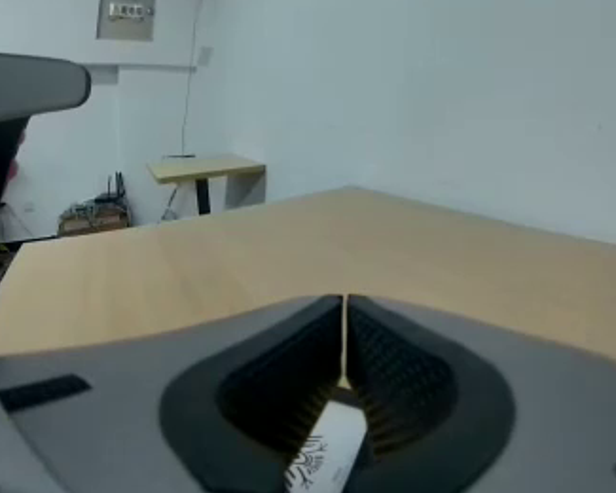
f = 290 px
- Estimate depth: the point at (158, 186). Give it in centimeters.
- I'd say 207.7 cm.
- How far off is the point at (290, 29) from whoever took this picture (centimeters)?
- About 100.4 cm.
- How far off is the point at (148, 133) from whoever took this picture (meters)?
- Close to 1.894 m.
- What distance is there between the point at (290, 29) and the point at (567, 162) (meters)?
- approx 1.158 m
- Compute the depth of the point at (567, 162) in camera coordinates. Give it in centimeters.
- Depth: 43.6 cm.
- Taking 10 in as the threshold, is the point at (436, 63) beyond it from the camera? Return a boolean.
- True
